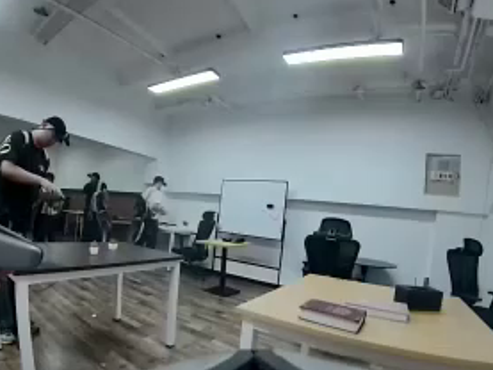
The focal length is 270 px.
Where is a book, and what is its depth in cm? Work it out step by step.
Location: (344, 317)
Edge pixels: (302, 306), (364, 323)
Span in pixels = sqrt((364 - 302)^2 + (323 - 306)^2) = 64 px
True span: about 22.1 cm
Depth = focal length * true span / span in pixels = 270 * 22.1 / 64 = 93.2 cm
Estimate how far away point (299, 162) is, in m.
4.045
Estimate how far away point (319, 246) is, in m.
2.466
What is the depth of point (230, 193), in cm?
441.5
